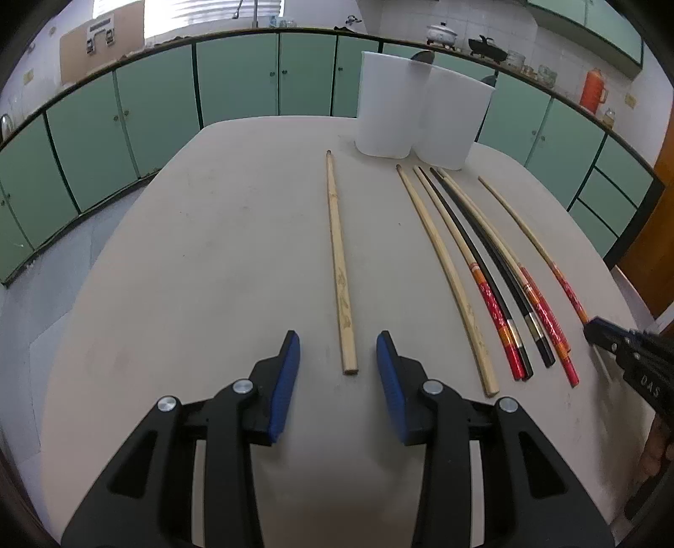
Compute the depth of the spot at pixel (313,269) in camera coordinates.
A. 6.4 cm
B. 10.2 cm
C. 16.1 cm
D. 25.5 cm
C. 16.1 cm
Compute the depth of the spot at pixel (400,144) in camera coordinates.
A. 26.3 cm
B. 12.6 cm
A. 26.3 cm
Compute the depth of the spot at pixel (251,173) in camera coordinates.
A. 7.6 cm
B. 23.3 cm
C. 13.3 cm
B. 23.3 cm
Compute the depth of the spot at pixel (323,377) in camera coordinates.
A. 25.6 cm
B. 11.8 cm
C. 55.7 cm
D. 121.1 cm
B. 11.8 cm
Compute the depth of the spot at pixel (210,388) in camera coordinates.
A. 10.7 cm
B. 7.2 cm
A. 10.7 cm
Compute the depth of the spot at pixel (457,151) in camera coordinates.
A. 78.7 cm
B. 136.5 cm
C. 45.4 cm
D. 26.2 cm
D. 26.2 cm
